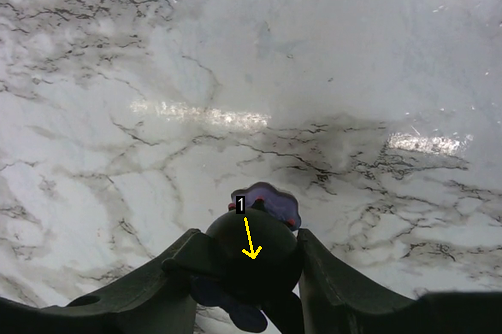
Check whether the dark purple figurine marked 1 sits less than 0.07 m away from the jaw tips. yes
